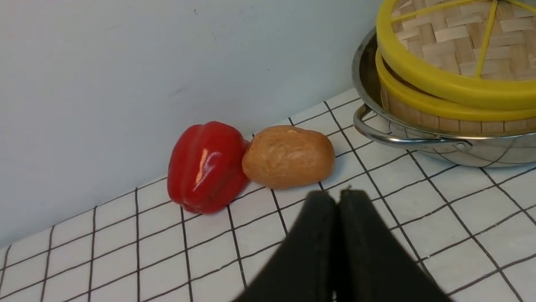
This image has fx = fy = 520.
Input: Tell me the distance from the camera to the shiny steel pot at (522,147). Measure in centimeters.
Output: Estimated at 44.2 centimetres.
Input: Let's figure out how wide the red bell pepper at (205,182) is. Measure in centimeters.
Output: That'd be about 7.5 centimetres.
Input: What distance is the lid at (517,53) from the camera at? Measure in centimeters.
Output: The depth is 46.8 centimetres.
